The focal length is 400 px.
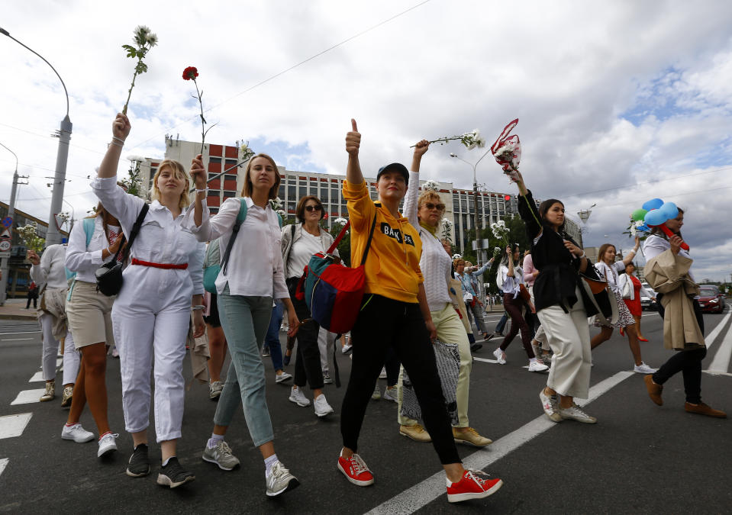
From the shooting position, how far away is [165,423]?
240 centimetres

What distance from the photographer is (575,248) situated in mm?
3717

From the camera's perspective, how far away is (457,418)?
9.53 feet

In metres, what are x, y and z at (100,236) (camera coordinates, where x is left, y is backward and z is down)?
(2.15, -3.23, -0.17)

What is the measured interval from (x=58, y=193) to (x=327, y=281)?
46.0ft

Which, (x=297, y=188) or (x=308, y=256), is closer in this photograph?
(x=308, y=256)

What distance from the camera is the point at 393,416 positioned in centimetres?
366

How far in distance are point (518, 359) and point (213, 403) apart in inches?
191

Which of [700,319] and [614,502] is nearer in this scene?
[614,502]

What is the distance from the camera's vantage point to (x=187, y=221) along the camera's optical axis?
266 centimetres

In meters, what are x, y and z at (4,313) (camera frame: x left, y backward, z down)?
(14.25, -15.77, 2.23)

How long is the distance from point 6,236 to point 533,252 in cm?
2181

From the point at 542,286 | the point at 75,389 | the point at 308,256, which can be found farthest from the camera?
the point at 308,256

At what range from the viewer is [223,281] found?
2.60m

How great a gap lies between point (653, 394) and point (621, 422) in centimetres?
71

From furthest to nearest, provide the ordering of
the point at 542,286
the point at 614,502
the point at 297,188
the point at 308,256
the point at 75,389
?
the point at 297,188, the point at 308,256, the point at 542,286, the point at 75,389, the point at 614,502

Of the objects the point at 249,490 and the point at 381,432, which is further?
the point at 381,432

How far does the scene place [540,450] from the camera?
2.80 m

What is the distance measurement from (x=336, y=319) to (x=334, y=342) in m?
2.17

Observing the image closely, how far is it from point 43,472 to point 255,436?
1.44m

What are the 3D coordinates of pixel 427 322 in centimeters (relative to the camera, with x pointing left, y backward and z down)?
(-44, -286, 46)

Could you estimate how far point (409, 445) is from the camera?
2.94 metres

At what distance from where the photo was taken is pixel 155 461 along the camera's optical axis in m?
2.70
